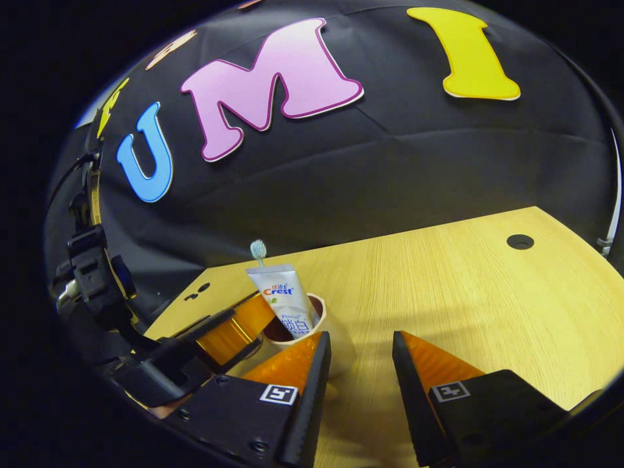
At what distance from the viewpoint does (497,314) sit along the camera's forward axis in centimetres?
16.2

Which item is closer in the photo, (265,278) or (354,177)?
(265,278)

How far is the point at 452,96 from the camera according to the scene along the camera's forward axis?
0.768ft

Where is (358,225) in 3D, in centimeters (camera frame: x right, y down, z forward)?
(10.6, -2.2, 47.3)

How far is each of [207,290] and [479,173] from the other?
83.4 cm

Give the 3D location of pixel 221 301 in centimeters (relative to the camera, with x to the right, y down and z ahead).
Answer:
(-25.6, 20.2, 51.8)

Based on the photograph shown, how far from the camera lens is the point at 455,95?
0.750ft

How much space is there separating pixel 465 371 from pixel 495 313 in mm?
181

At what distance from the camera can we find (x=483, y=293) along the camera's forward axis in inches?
7.98

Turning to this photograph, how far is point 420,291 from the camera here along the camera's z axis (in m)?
0.27

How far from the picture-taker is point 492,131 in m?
0.24

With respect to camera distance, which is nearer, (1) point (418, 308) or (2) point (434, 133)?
(1) point (418, 308)

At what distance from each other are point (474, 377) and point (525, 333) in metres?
0.18

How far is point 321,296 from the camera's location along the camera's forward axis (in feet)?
1.23

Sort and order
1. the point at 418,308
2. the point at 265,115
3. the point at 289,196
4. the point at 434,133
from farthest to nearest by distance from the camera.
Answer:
the point at 289,196 → the point at 265,115 → the point at 434,133 → the point at 418,308

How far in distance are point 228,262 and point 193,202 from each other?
285 millimetres

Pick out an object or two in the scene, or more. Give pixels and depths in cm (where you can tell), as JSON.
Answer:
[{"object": "toothpaste", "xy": [282, 299], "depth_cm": 17.1}, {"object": "wooden desktop", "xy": [494, 294], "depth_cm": 19.1}, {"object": "cup", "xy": [326, 320]}]

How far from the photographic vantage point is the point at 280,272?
16.3 cm
